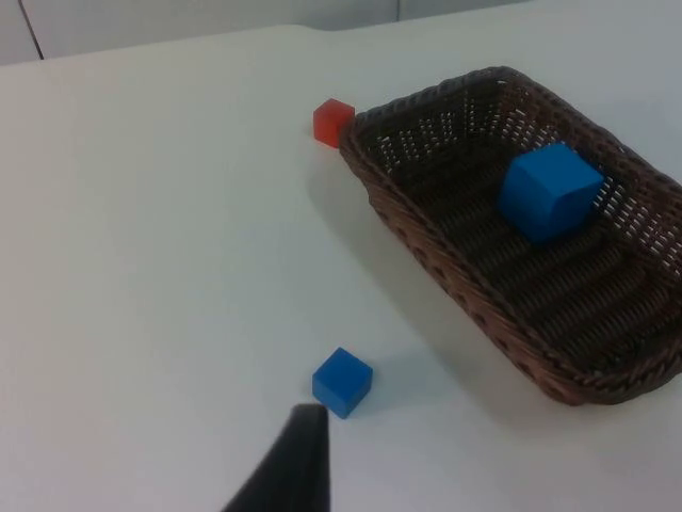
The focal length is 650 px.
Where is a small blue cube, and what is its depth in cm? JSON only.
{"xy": [341, 380], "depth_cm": 42.0}
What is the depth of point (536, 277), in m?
0.494
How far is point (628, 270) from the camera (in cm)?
50.1
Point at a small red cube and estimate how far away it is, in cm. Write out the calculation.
Pixel: (333, 120)
Opposite edges: (319, 142), (339, 101)
Span in pixels = sqrt((339 - 319)**2 + (142 - 101)**2) = 46 px
True span ~ 4.1 cm
Depth = focal length * true span / span in pixels = 650 * 4.1 / 46 = 57.9 cm
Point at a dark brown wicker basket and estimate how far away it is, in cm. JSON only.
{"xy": [426, 255], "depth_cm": 46.1}
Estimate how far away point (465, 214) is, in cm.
53.6
